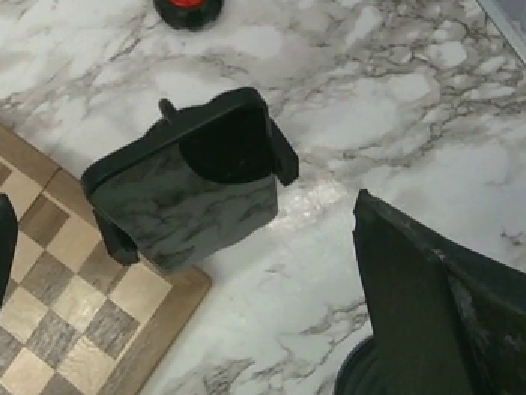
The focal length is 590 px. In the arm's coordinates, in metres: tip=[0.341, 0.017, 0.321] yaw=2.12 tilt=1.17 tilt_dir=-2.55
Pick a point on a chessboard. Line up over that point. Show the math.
Chessboard: pixel (87, 326)
Going straight down, the gripper lands at: (246, 280)
Error right in the image ≈ -0.112 m
Error up in the image ≈ -0.031 m
Image right, in the arm's axes = (cos(yaw), sin(yaw)) = (cos(2.12), sin(2.12)) = (-0.522, 0.853)
Image up, in the arm's axes = (-sin(yaw), cos(yaw)) = (-0.853, -0.522)
Move = error right * image right + error up * image up = -0.112 * (-0.522, 0.853) + (-0.031) * (-0.853, -0.522) = (0.085, -0.079) m
Goal = tip + move = (0.341, 0.017) + (0.085, -0.079) = (0.426, -0.062) m
Distance to move = sqrt(0.085^2 + (-0.079)^2) = 0.116 m
Lined up before the move (within 0.02 m)? 0.116 >= 0.02, so no
